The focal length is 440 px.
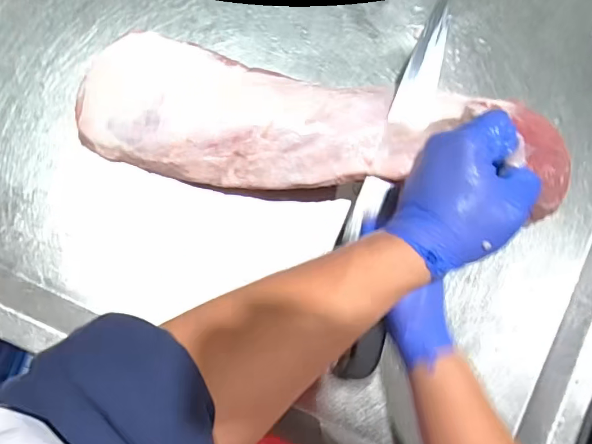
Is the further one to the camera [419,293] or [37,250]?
[37,250]

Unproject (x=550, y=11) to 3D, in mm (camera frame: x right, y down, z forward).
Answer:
(290, -239, 504)

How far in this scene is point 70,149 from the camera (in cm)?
43.9

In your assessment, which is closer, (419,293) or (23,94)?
(419,293)

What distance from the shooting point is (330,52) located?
1.578ft

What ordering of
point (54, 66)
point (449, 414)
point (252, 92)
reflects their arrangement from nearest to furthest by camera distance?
point (449, 414) → point (252, 92) → point (54, 66)

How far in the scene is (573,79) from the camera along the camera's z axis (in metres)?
0.498

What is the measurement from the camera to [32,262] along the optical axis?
423 mm

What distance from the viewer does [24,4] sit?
1.483ft

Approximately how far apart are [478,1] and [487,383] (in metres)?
0.417

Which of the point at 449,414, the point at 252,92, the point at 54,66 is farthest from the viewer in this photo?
the point at 54,66

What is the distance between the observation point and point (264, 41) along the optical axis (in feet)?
1.559

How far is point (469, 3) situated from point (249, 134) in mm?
305

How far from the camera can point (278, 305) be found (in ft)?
0.798

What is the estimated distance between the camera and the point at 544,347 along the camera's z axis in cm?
46.6

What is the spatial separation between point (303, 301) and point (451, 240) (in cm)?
10.5

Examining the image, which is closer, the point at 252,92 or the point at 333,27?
the point at 252,92

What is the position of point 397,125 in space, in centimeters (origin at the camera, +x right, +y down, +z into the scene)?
(9.2, -8.7, 40.1)

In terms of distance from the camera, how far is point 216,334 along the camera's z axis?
0.733 feet

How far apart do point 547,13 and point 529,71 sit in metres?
0.074

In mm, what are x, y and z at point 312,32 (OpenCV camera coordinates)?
(17, -205, 482)

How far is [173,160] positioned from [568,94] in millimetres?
436

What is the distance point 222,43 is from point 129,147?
0.151 m
